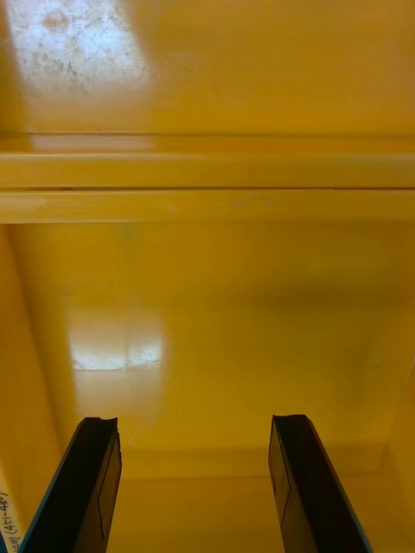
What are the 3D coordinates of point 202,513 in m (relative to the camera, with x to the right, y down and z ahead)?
(0.003, 0.220, 0.301)

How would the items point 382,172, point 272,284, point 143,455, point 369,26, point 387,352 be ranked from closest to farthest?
point 382,172 → point 369,26 → point 272,284 → point 387,352 → point 143,455

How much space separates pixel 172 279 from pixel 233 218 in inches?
3.75

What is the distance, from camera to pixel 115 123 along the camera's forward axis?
0.649ft

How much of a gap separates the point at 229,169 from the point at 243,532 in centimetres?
30.8

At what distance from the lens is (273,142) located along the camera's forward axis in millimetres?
193

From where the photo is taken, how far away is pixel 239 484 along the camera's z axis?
12.57 inches

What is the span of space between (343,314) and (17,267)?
23.7 centimetres

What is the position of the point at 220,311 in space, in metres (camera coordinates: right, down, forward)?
(0.016, 0.032, 0.250)

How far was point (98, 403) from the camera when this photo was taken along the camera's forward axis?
283mm

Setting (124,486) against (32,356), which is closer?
(32,356)

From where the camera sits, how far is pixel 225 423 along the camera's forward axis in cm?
29.4

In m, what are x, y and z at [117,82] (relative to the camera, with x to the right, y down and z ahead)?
(-0.046, -0.104, 0.189)

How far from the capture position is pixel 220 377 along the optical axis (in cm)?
27.4

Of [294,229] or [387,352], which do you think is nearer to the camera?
[294,229]

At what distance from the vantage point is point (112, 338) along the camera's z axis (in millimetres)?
257

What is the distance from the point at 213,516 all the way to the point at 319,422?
0.415 feet

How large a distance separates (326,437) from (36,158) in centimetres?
31.7

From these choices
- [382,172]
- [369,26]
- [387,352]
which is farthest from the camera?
[387,352]

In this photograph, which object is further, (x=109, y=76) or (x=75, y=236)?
(x=75, y=236)

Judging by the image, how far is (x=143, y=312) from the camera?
24.8 cm

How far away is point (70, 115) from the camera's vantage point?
195 millimetres

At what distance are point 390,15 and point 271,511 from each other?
0.377 m
